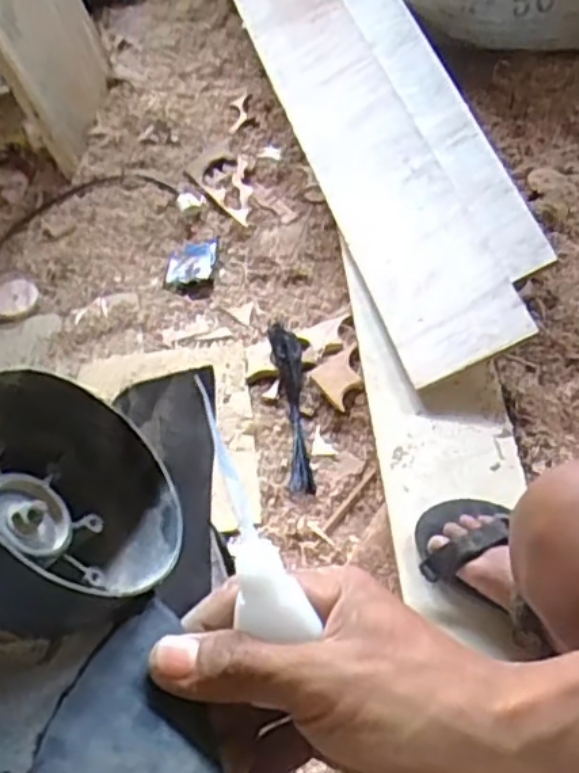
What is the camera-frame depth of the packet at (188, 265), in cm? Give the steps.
Edges: (191, 243), (191, 298)
Physical size across the line of sight ≈ 8.0 cm
Size in the image = 298 − 243 = 55 px
Focal length ≈ 760 px
Distance = focal length × physical size / size in the image = 760 × 8.0 / 55 = 110.5 cm
